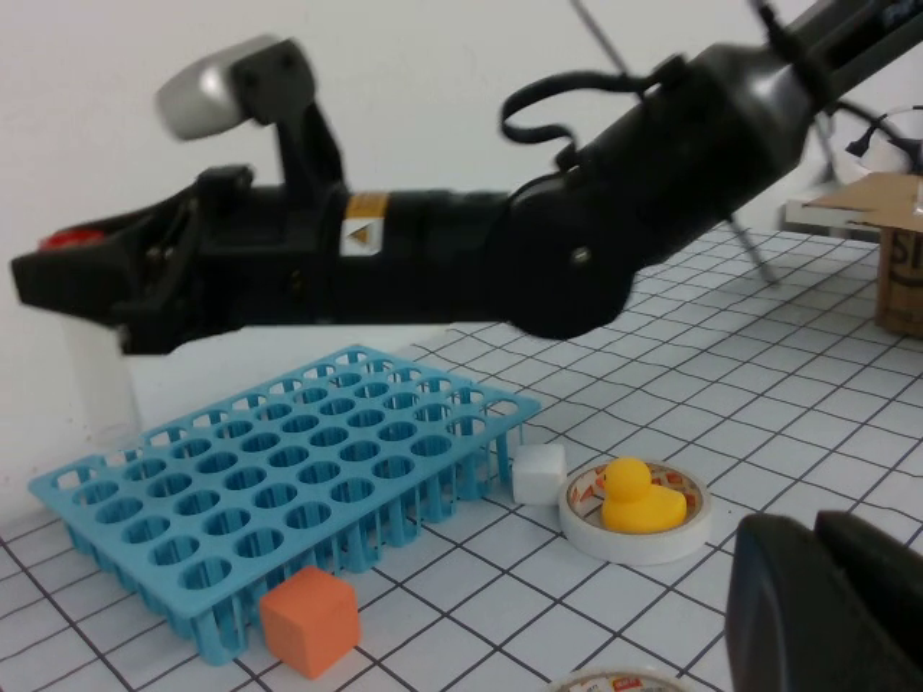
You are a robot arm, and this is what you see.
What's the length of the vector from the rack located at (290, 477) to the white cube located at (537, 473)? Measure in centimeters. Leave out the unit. 15.5
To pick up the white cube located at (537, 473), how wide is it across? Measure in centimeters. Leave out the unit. 3.4
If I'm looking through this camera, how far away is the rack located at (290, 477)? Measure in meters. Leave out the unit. 0.534
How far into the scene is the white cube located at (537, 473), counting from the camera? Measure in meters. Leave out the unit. 0.564
